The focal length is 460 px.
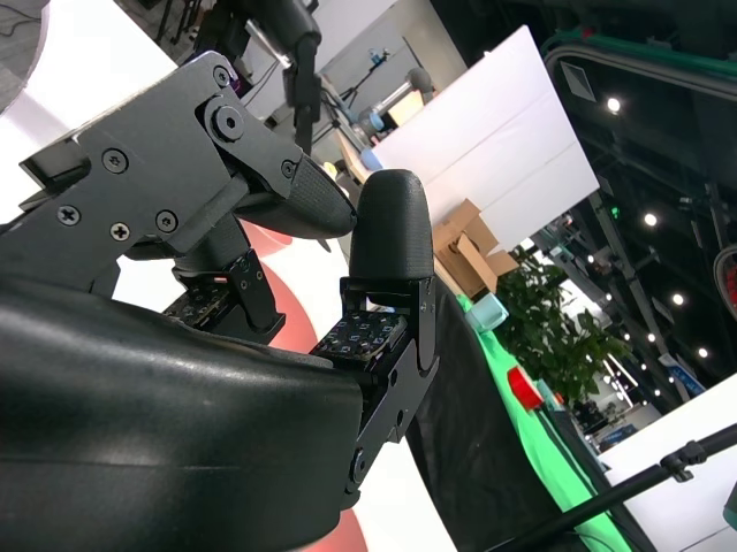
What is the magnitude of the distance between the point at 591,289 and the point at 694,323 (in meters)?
1.058

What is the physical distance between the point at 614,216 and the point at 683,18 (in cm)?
208.2

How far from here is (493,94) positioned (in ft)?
7.590

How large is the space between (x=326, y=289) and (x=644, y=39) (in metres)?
3.820

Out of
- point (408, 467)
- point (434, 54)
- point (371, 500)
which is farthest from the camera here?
point (434, 54)

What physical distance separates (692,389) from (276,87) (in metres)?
4.738

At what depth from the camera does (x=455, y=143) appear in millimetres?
2407

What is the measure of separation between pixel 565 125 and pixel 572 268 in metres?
2.642

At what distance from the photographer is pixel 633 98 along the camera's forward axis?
368.2 cm

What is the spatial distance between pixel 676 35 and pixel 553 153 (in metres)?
1.565

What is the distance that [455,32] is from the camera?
14.548ft

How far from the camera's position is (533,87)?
232.3 cm

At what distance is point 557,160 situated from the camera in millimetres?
2534

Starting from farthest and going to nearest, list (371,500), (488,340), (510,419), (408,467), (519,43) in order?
(519,43) → (488,340) → (510,419) → (408,467) → (371,500)

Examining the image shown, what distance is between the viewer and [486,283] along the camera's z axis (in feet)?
7.722

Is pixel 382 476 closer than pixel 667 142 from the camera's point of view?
Yes

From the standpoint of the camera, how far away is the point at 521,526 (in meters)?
0.794

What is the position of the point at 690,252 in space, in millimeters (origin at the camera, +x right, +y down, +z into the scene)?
(3014, -253, 4248)

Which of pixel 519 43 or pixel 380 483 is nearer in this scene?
pixel 380 483

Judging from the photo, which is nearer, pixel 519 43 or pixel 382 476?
pixel 382 476

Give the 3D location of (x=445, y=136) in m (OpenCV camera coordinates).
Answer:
(0.385, -0.752, 2.383)

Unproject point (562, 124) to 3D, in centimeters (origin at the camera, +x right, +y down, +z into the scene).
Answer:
(103.1, -83.6, 243.9)

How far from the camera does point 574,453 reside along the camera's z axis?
1124 mm
